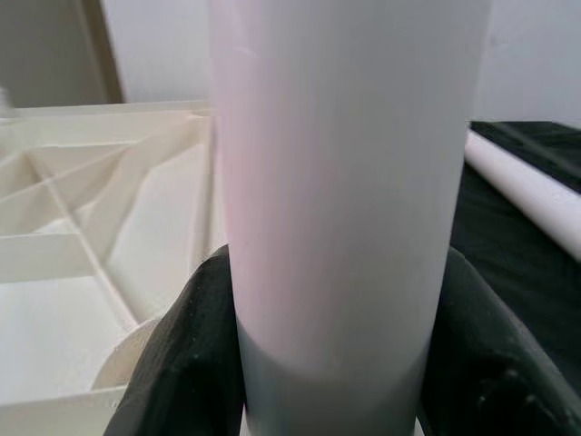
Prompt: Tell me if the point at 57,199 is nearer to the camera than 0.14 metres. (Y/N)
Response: N.

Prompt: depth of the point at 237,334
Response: 0.064 metres.

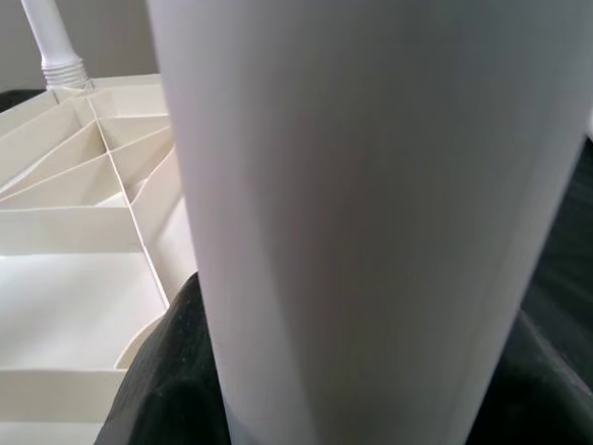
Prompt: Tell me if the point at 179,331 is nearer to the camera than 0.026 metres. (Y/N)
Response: N.

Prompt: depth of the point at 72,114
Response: 0.426 metres.

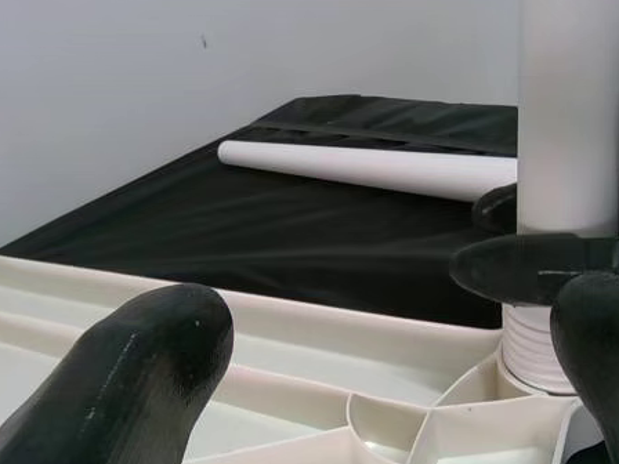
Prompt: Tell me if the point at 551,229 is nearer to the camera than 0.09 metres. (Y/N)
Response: N.

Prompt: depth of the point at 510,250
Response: 0.202 metres.

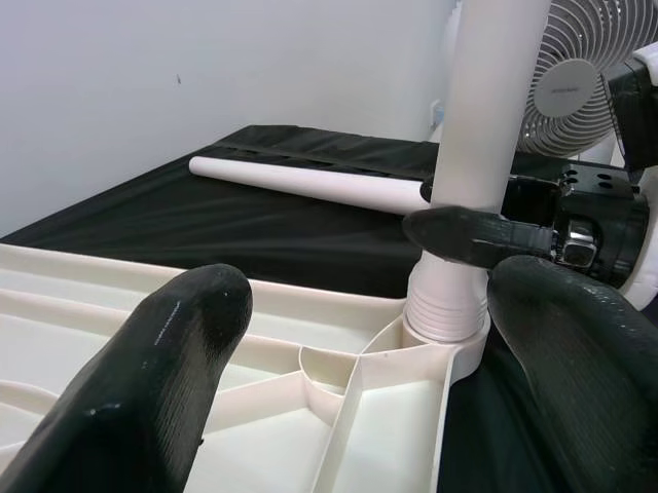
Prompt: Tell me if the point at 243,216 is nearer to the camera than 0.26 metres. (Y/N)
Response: N.

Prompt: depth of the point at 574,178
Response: 0.208 metres.

